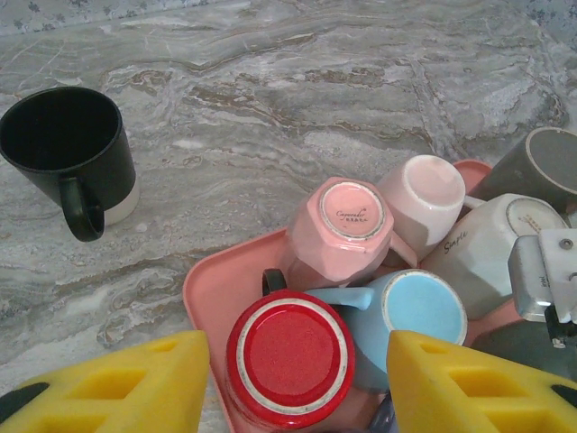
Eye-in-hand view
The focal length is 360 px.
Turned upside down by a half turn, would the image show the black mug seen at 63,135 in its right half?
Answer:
Yes.
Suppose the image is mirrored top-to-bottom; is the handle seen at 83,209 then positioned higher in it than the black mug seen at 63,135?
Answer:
Yes.
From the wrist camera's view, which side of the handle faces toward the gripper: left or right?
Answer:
Right.
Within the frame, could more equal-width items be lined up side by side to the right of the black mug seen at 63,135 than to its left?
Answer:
Yes.
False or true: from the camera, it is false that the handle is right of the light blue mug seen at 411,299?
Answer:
True.
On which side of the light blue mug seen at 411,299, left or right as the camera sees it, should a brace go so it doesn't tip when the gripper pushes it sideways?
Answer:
Right.
